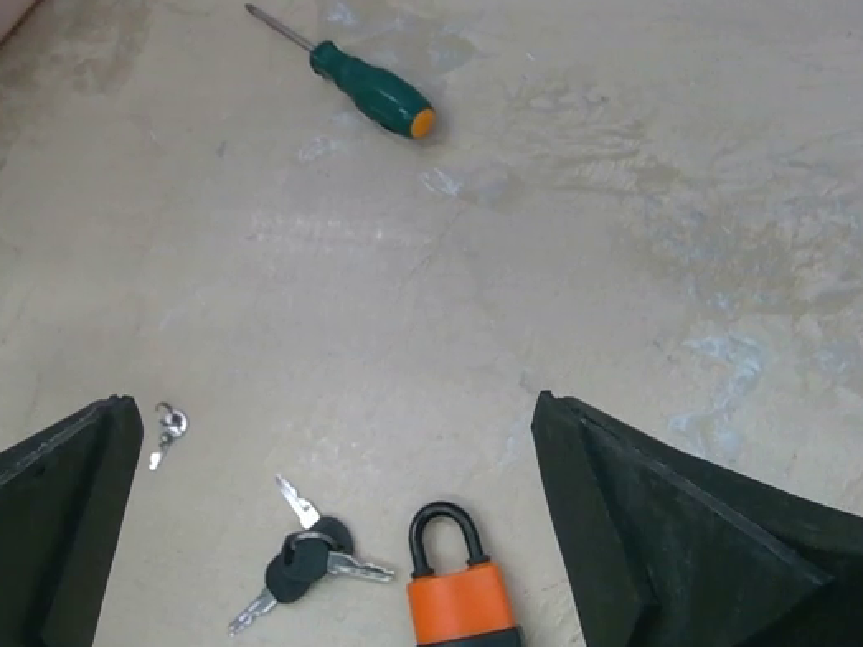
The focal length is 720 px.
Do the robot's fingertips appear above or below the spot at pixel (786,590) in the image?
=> Above.
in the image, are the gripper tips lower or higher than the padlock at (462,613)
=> Higher.
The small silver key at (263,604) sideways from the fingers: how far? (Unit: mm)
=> 39 millimeters left.
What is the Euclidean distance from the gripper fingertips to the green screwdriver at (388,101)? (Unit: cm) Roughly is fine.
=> 26 centimeters.
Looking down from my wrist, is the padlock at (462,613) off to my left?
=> Nope.
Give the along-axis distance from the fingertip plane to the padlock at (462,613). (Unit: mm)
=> 18 millimeters.
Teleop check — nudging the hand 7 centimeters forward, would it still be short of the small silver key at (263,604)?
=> Nope.
